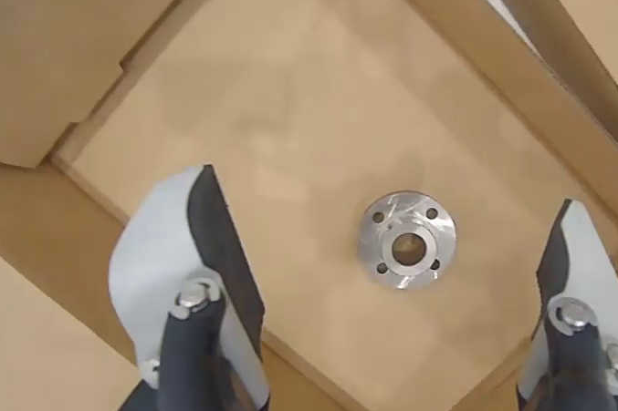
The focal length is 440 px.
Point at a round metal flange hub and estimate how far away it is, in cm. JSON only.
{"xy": [405, 230], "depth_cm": 24.7}
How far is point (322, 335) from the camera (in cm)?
26.3
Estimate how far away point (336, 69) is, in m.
0.23
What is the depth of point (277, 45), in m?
0.23
